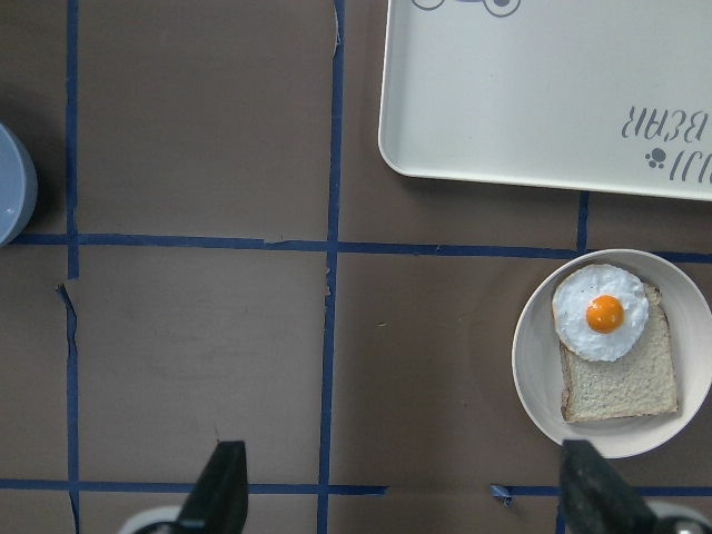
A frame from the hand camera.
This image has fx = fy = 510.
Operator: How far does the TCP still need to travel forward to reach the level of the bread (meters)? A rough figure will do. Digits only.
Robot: 0.33
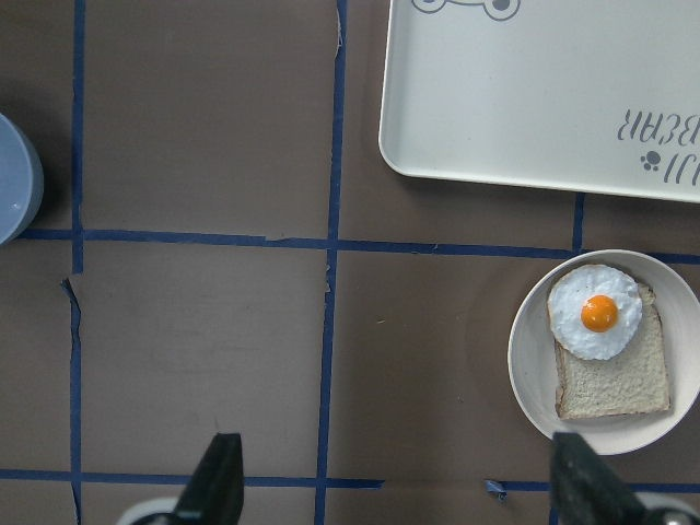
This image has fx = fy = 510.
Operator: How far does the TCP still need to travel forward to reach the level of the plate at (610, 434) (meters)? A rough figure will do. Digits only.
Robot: 0.33
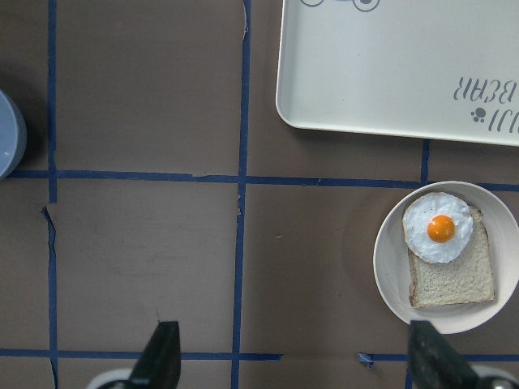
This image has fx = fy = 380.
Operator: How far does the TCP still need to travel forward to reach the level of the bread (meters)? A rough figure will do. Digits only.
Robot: 0.32
